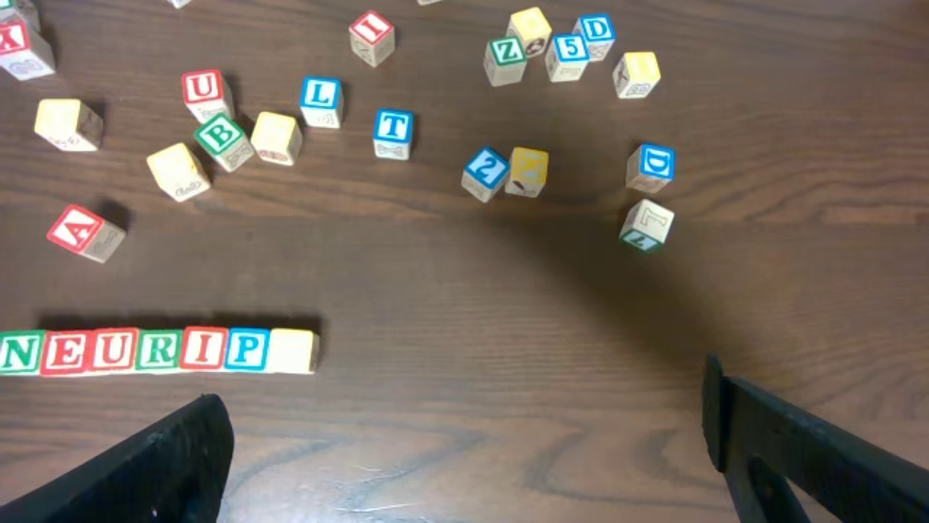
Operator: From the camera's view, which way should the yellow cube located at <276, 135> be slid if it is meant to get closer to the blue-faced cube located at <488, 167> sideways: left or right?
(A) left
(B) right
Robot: B
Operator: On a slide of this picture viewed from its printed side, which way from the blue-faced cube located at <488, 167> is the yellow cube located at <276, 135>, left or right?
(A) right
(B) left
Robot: B
